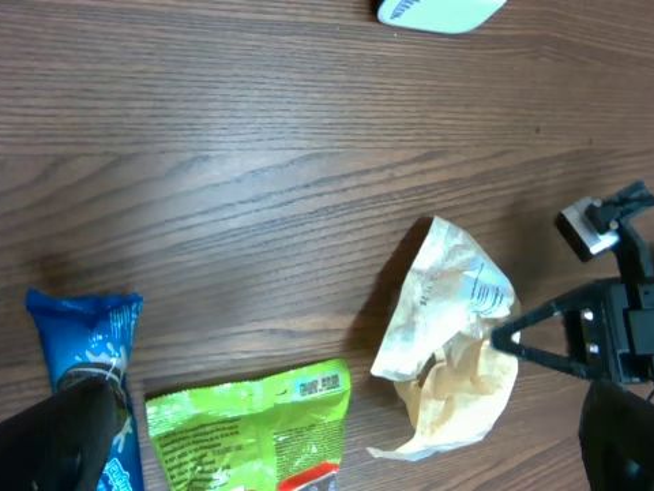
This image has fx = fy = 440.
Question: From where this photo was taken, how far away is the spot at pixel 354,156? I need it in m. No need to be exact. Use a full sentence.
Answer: The estimated depth of the spot at pixel 354,156 from the camera is 0.34 m.

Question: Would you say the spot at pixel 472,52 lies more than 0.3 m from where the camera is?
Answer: yes

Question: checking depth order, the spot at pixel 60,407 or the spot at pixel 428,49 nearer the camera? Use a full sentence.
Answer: Of the spot at pixel 60,407 and the spot at pixel 428,49, the camera is closer to the spot at pixel 60,407.

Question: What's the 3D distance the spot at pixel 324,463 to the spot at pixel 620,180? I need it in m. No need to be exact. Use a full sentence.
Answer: From the spot at pixel 324,463 to the spot at pixel 620,180 it is 0.39 m.

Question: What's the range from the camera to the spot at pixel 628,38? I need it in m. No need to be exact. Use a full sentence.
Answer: From where the picture was taken, the spot at pixel 628,38 is about 0.43 m away.

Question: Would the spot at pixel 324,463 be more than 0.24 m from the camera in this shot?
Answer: yes

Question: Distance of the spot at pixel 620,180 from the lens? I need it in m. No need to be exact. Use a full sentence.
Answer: The spot at pixel 620,180 has a depth from the camera of 0.43 m.

